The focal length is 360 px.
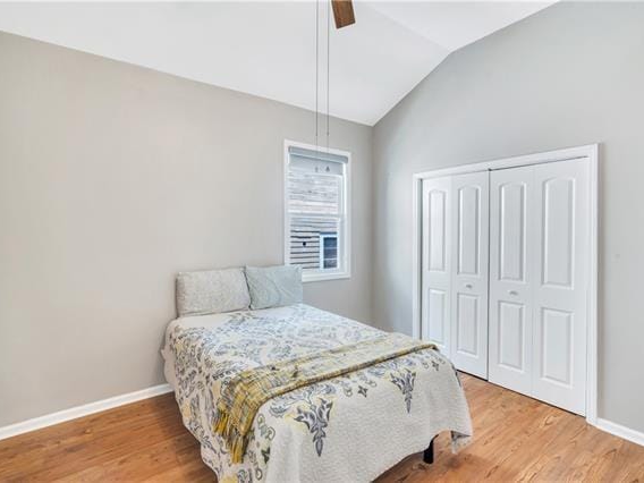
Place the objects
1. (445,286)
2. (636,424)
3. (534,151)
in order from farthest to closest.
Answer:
1. (445,286)
2. (534,151)
3. (636,424)

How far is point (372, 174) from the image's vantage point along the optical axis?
4.37 meters

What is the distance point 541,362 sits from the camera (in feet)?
9.50

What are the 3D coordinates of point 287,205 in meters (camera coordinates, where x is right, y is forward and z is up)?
(-0.35, 3.67, 0.37)

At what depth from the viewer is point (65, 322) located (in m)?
2.59

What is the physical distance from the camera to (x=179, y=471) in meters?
2.06

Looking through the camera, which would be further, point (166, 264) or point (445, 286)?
point (445, 286)

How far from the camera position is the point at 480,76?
324 centimetres

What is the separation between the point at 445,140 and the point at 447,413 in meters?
2.52

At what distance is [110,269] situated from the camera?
275 centimetres

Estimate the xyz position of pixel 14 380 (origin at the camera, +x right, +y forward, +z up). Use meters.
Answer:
(-2.09, 2.43, -0.94)

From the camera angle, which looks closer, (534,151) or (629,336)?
(629,336)

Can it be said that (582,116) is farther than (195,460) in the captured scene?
Yes

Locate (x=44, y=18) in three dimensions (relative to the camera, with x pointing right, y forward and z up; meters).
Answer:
(-1.82, 2.35, 1.47)

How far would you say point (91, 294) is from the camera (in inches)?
105

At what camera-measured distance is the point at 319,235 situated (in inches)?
160

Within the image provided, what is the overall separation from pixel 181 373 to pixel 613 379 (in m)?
2.99

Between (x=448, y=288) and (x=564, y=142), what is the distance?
1599mm

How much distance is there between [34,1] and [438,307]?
3993mm

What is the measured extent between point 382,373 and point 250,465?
769 mm

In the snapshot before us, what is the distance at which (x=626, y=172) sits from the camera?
7.94ft

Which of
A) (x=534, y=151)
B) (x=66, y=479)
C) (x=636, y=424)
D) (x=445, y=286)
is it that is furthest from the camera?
(x=445, y=286)

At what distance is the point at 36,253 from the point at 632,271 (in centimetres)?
406
